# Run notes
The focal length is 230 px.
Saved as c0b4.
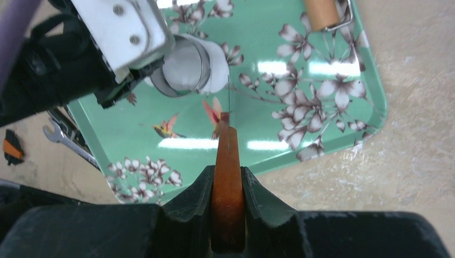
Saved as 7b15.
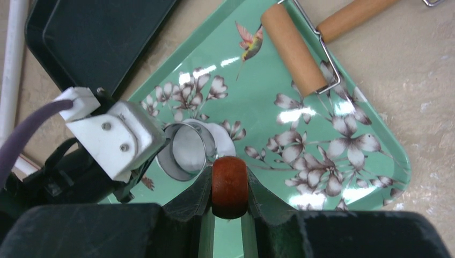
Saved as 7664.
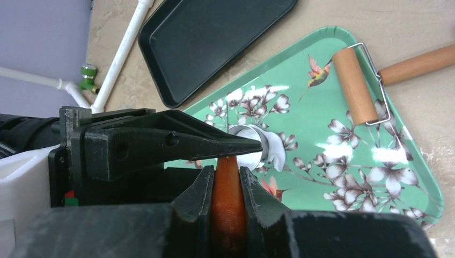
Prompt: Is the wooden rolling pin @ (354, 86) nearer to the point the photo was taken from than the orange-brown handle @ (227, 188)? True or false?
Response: false

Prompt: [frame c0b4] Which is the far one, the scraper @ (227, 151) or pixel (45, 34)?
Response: pixel (45, 34)

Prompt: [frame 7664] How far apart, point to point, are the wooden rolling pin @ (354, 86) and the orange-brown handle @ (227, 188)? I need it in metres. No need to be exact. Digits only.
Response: 0.28

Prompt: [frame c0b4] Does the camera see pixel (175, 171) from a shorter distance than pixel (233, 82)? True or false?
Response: false

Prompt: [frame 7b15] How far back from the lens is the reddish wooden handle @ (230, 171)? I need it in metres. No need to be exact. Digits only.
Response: 0.11

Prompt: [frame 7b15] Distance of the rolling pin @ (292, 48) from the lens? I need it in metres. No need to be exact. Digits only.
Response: 0.26

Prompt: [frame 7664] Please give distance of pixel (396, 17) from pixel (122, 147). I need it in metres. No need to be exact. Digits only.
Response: 0.39

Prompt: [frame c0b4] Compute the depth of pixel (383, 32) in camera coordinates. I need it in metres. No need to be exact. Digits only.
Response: 0.27

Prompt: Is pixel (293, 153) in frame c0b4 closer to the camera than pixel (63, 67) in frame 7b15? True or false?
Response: true

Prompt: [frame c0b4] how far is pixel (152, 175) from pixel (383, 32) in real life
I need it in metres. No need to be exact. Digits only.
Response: 0.40

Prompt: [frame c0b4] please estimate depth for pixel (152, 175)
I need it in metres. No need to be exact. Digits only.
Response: 0.41

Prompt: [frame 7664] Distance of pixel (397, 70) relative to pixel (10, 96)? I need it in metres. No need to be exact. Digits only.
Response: 0.88

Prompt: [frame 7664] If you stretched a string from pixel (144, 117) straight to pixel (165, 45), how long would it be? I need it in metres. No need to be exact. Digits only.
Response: 0.46

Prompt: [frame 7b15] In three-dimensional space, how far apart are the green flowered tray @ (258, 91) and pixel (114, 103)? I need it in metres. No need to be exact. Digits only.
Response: 0.19

